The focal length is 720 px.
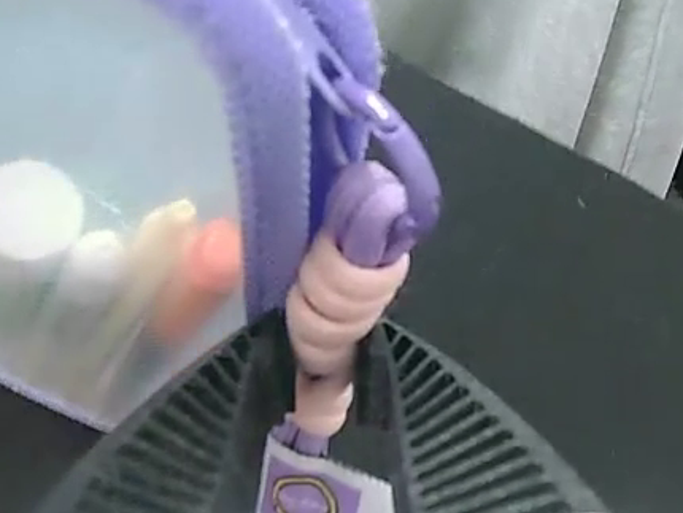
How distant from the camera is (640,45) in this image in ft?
1.80

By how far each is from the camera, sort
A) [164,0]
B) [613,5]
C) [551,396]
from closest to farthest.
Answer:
1. [164,0]
2. [551,396]
3. [613,5]

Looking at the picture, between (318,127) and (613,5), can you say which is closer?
(318,127)

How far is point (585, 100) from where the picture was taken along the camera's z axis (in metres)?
0.56

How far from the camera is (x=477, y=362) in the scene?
0.28 metres

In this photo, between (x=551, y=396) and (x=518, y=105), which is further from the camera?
(x=518, y=105)

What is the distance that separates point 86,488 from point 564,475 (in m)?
0.06

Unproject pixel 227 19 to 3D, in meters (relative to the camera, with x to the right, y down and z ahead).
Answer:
(-0.014, -0.030, 0.090)

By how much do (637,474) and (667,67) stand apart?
0.40 m

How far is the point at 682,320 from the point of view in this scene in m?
0.31

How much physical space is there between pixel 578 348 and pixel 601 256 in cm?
5.4

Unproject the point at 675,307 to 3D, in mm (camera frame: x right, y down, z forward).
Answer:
(146, 22, 314)

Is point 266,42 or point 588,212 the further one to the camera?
point 588,212

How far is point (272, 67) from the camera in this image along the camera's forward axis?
0.09m

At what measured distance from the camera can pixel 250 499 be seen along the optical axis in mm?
105

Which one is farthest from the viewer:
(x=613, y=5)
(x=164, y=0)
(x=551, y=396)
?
(x=613, y=5)

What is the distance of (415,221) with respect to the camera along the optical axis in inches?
4.08

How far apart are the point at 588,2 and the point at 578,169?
23.6 cm

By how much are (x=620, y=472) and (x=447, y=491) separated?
198 mm

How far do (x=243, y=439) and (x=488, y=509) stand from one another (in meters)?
0.04

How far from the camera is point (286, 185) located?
0.11 m

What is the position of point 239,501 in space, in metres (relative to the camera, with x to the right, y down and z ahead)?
(-0.013, 0.032, 0.098)

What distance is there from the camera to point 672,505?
258mm
